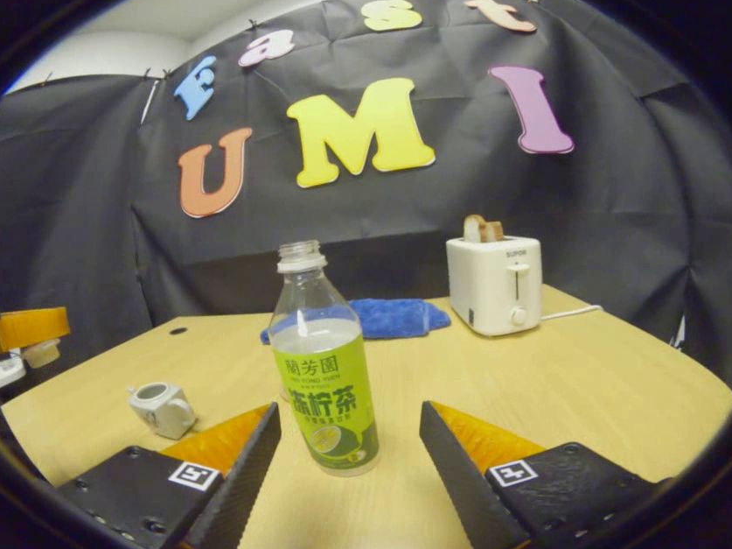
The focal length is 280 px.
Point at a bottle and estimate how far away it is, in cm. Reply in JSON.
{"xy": [316, 336], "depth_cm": 16.9}
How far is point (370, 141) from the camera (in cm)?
60.9
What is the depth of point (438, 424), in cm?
11.3
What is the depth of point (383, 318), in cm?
51.8
